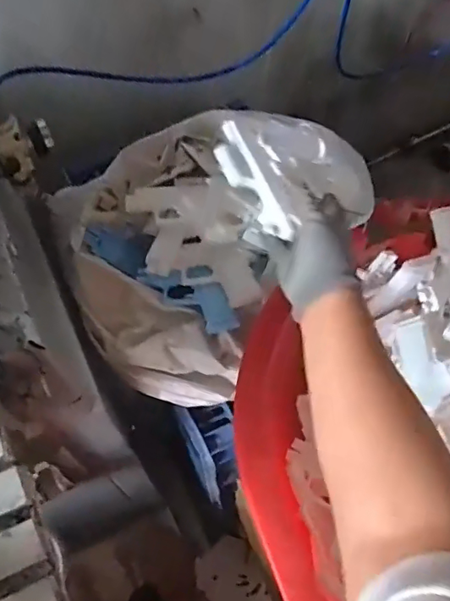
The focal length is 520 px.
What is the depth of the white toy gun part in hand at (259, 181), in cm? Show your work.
Edge pixels: (221, 126), (293, 236)
Physical size ≈ 13.2 cm
Apparent size = sqrt((293 - 221)^2 + (236 - 126)^2) = 131 px
Depth = focal length * physical size / apparent size = 520 * 13.2 / 131 = 52.4 cm
